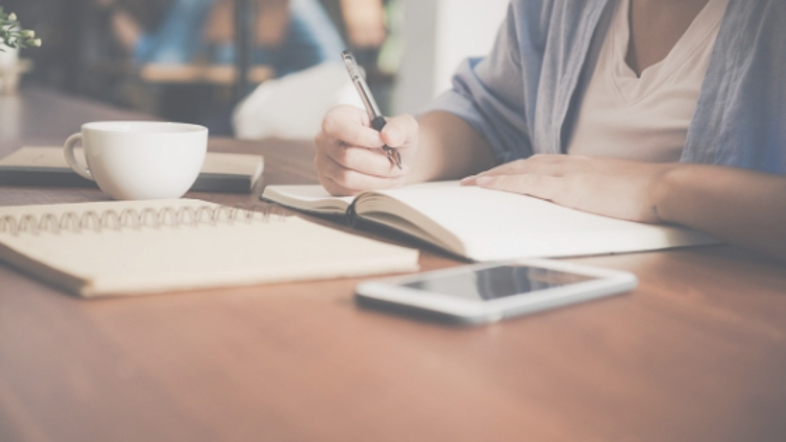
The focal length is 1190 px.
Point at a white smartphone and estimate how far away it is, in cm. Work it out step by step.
Location: (493, 291)
Endpoints: (355, 296), (636, 279)
Span in pixels = √((636 - 355)² + (296 - 279)²) = 282 px
Real span ≈ 14.9 cm
Distance = focal length · real span / span in pixels = 1190 · 14.9 / 282 = 62.9 cm
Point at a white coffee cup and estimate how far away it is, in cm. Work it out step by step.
Location: (141, 157)
Endpoints: (65, 155), (204, 159)
Span in pixels = √((204 - 65)² + (159 - 155)²) = 139 px
Real span ≈ 9.6 cm
Distance = focal length · real span / span in pixels = 1190 · 9.6 / 139 = 82.2 cm
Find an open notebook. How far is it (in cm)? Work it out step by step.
Location: (489, 219)
Endpoints: (265, 194), (716, 240)
Span in pixels = √((716 - 265)² + (240 - 194)²) = 453 px
Real span ≈ 28.9 cm
Distance = focal length · real span / span in pixels = 1190 · 28.9 / 453 = 75.9 cm
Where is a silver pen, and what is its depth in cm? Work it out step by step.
Location: (369, 104)
Endpoints: (344, 51), (399, 167)
Span in pixels = √((399 - 344)² + (167 - 51)²) = 128 px
Real span ≈ 9.7 cm
Distance = focal length · real span / span in pixels = 1190 · 9.7 / 128 = 90.2 cm
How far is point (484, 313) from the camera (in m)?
0.602
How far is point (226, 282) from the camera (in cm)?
64.1
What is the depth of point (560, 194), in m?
0.842
